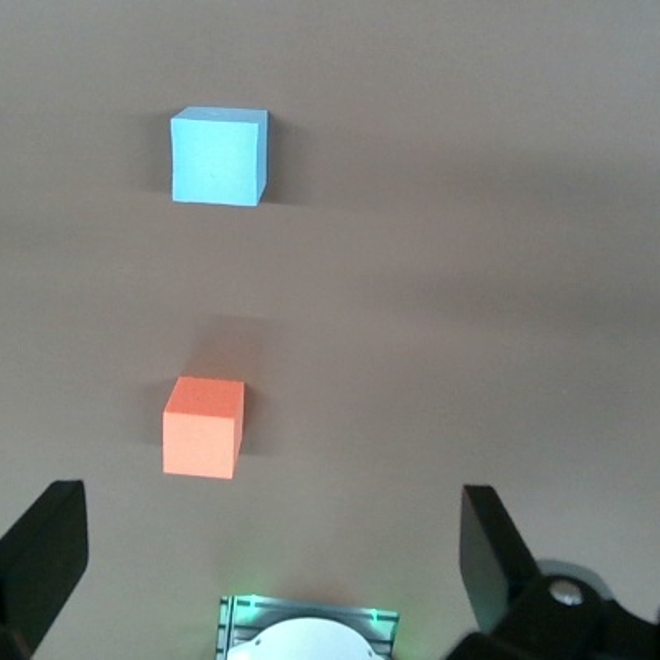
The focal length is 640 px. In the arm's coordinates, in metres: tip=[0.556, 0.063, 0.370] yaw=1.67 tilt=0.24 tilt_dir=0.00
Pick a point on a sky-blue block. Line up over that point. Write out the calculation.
Sky-blue block: at (216, 142)
Spot straight below the gripper: (314, 180)
Offset right in the image ~ -0.066 m
Offset up in the image ~ 0.041 m
Image right, in the arm's axes = (cos(yaw), sin(yaw)) = (cos(1.67), sin(1.67)) = (-0.099, 0.995)
Image up, in the arm's axes = (-sin(yaw), cos(yaw)) = (-0.995, -0.099)
Move = offset right * image right + offset up * image up = -0.066 * (-0.099, 0.995) + 0.041 * (-0.995, -0.099) = (-0.034, -0.070) m
Goal = tip + move = (0.556, 0.063) + (-0.034, -0.070) = (0.522, -0.007) m
Length of the move = sqrt((-0.034)**2 + (-0.070)**2) = 0.078 m
Lined up to begin with (within 0.02 m)? 0.078 >= 0.02, so no
